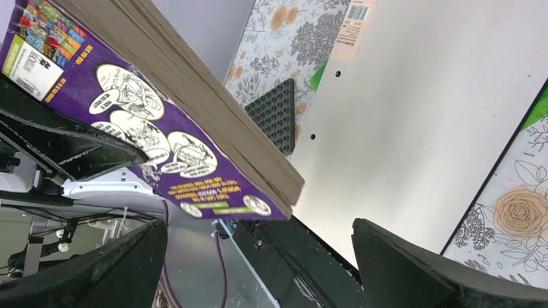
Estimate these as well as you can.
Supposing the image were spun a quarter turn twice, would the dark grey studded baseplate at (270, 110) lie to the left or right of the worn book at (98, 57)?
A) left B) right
A)
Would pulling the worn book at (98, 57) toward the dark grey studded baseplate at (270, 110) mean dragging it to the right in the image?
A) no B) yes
B)
